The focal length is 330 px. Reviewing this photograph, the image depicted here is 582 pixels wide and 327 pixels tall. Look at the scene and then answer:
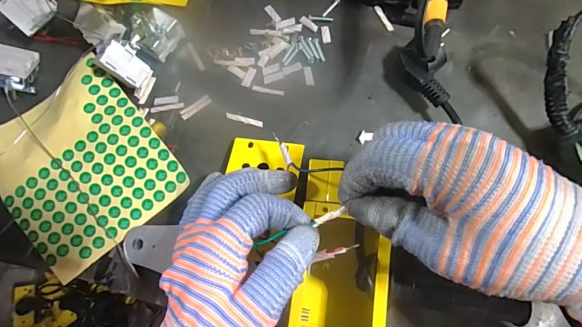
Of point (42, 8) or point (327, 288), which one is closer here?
point (327, 288)

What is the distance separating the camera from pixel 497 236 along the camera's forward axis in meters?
0.143

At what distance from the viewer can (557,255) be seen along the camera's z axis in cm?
13.9

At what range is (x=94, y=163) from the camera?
264 mm

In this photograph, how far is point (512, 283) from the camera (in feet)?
0.484

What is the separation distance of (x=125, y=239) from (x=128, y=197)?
3.4cm

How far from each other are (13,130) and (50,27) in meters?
0.107

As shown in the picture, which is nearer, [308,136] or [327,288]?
[327,288]

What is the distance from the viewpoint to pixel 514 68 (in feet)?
1.033

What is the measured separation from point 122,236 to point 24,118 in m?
0.140

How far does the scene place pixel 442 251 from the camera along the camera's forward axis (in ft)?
0.516

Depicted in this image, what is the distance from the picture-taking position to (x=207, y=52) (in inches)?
12.02

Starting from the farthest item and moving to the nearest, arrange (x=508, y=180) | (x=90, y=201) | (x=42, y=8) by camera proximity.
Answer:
(x=42, y=8)
(x=90, y=201)
(x=508, y=180)

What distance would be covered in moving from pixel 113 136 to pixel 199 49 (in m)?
0.110

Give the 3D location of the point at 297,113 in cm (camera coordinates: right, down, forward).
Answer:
(0.5, -4.4, 29.7)

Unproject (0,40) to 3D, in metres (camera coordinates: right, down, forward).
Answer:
(-0.269, -0.113, 0.295)

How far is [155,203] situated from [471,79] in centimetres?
29.7

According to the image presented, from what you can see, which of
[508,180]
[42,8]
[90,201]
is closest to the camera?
[508,180]

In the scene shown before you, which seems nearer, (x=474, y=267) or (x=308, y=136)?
(x=474, y=267)

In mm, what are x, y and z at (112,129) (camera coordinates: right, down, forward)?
(-149, -28, 270)

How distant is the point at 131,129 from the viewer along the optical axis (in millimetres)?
270

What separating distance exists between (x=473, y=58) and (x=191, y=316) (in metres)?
0.316

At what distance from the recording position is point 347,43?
315mm
